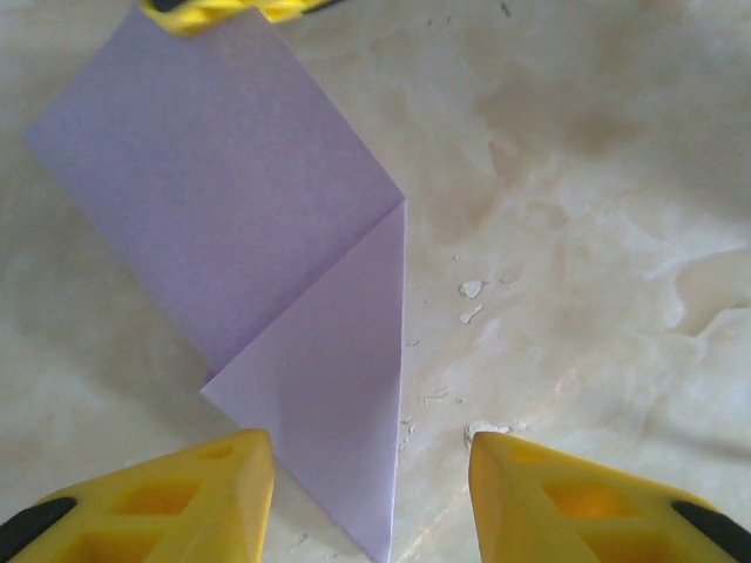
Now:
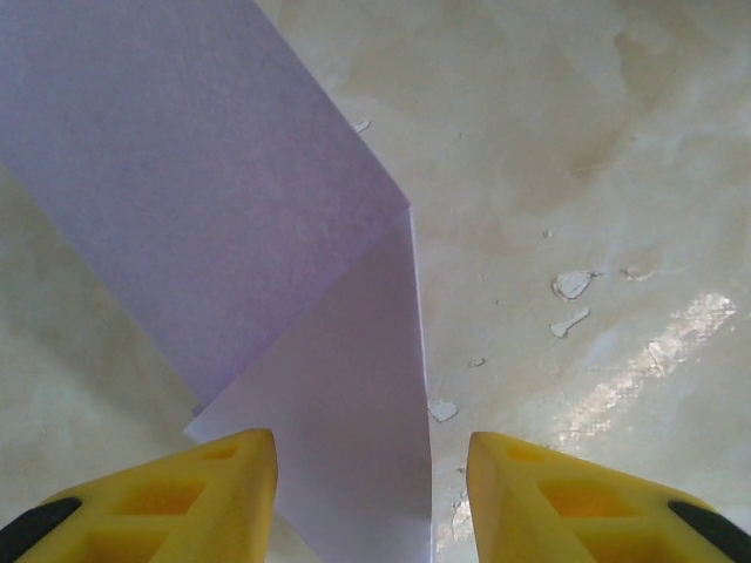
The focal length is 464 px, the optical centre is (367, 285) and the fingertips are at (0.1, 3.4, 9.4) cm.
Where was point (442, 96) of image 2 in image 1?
[391, 168]
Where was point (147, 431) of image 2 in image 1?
[151, 411]
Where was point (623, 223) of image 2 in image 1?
[499, 251]
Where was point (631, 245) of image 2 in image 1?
[505, 264]
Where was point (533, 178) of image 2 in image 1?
[445, 223]
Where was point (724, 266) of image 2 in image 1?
[557, 278]
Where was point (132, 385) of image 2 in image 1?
[139, 373]
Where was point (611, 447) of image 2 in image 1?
[502, 396]
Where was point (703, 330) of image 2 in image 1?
[550, 316]
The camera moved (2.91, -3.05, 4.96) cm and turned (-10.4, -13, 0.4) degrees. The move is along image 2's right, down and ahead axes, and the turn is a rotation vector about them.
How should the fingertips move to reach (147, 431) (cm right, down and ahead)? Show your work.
In image 1: (151, 411)
Lens distortion: small
Without the rotation = (151, 411) rotated by (10.4, 13, -0.4) degrees = (274, 319)
Parallax in x = 274 - 147 = 127 px
Pixels from centre = 274 - 367 = -93 px
Depth = (focal length · move right - pixels from centre · move ahead) / parallax = (464 · 2.91 - (-93) · 4.96) / 127 = (1350.24 - (-461.28)) / 127 = 1811.52 / 127 = 14.3 cm
Right of the camera = (x - centre x) · depth / focal length = (147 - 367) · 14.3 / 464 = -6.8 cm
Down from the camera = (y - centre y) · depth / focal length = (431 - 285) · 14.3 / 464 = 4.5 cm
From the fingertips = (right, down, depth) - fingertips = (-6.8, 4.5, 14.3) - (0.1, 3.4, 9.4) = (-6.9, 1.1, 4.9) cm
Between the fingers? no
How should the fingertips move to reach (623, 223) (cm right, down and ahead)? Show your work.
In image 1: (499, 251)
Lens distortion: small
Without the rotation = (499, 251) rotated by (10.4, 13, -0.4) degrees = (629, 154)
Parallax in y = 154 - 223 = -69 px
Pixels from centre = 154 - 285 = -131 px
Depth = (focal length · move down - pixels from centre · move ahead) / parallax = (464 · (-3.05) - (-131) · 4.96) / (-69) = (-1415.2 - (-649.76)) / (-69) = -765.44 / (-69) = 11.1 cm
Right of the camera = (x - centre x) · depth / focal length = (623 - 367) · 11.1 / 464 = 6.1 cm
Down from the camera = (y - centre y) · depth / focal length = (223 - 285) · 11.1 / 464 = -1.5 cm
From the fingertips = (right, down, depth) - fingertips = (6.1, -1.5, 11.1) - (0.1, 3.4, 9.4) = (6.0, -4.9, 1.7) cm
Between the fingers? no
